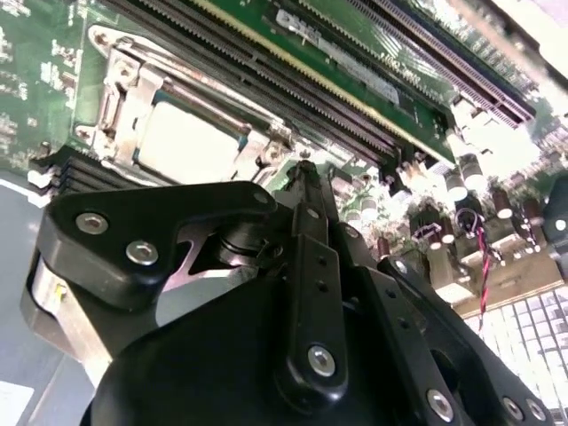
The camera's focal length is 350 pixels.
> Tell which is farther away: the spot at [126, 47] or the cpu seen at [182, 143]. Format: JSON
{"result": "cpu seen at [182, 143]"}
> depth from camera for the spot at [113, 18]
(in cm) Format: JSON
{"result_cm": 13.0}
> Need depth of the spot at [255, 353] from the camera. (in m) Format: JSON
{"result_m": 0.068}
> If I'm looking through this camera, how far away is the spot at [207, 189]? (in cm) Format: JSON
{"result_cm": 10.7}
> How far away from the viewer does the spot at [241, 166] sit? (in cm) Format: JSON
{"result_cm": 16.9}
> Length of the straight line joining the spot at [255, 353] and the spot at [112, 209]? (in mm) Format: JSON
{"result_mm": 46}
